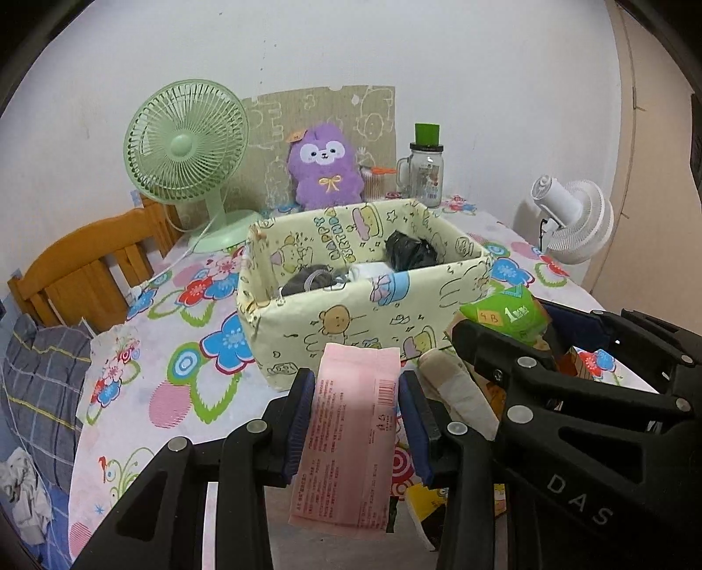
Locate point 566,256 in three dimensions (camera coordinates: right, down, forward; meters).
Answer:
(0.626, -0.149, 0.605)

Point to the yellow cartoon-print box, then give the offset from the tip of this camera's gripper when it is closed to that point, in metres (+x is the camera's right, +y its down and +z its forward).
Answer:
(364,307), offset (0.007, -0.034, 0.045)

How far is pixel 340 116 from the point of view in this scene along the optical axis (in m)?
0.502

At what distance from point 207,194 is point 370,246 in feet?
0.991

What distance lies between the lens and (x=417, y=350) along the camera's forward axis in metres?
0.229

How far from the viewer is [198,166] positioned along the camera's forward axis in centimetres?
32.4

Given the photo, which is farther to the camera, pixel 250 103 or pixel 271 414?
pixel 250 103

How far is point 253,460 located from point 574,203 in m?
0.884

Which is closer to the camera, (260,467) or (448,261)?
(260,467)

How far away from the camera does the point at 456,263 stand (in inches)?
7.22

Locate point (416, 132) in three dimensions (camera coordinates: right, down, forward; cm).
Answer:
(12.8, -35.6, 45.8)

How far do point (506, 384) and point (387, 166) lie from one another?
0.642 meters

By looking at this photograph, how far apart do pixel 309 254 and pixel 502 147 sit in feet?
2.299

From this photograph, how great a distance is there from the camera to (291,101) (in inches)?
17.92

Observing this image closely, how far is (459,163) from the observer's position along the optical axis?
620mm

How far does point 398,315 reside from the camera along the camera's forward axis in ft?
0.631

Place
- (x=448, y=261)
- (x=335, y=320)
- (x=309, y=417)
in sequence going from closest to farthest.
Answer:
(x=309, y=417) < (x=335, y=320) < (x=448, y=261)

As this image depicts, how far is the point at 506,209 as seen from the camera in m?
0.738
